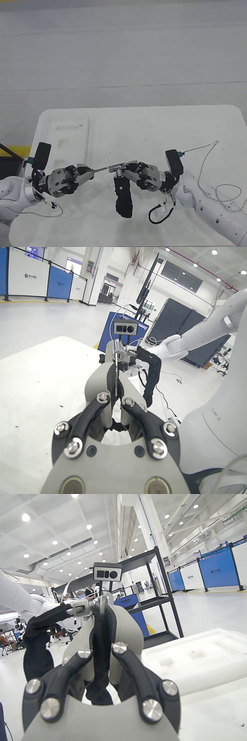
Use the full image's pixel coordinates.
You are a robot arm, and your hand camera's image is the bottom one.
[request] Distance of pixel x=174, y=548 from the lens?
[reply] Roughly 20.3 ft from the viewpoint.
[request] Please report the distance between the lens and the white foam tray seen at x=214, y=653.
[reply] Approximately 1.3 ft.
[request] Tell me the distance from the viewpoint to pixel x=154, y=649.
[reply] The camera is 1.7 ft from pixel x=154, y=649.
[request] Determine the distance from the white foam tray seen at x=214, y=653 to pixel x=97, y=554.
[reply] My estimate is 22.5 ft.
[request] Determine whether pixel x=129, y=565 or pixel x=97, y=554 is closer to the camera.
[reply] I'd say pixel x=129, y=565.
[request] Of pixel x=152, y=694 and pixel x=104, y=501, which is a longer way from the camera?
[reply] Pixel x=104, y=501 sits farther back.
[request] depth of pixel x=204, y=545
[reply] 18.5 ft, roughly.
